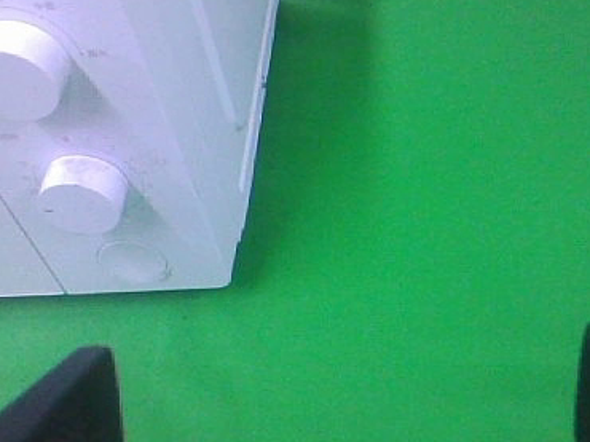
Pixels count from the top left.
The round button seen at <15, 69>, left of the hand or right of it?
left
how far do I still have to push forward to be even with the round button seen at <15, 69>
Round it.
~0.19 metres
